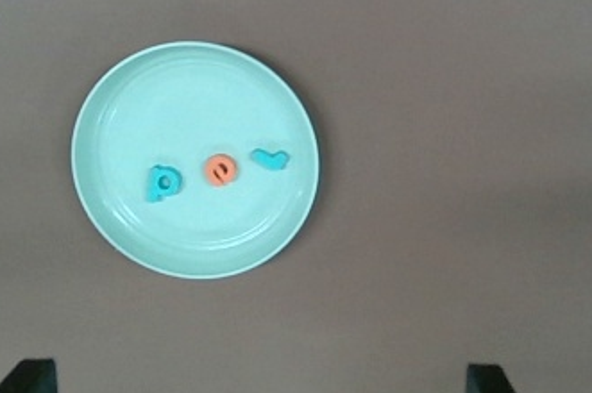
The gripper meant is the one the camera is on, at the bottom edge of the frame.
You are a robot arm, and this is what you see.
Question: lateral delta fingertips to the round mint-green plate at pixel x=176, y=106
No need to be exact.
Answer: 0.10 m left

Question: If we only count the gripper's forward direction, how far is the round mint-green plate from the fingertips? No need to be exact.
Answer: approximately 0.40 m

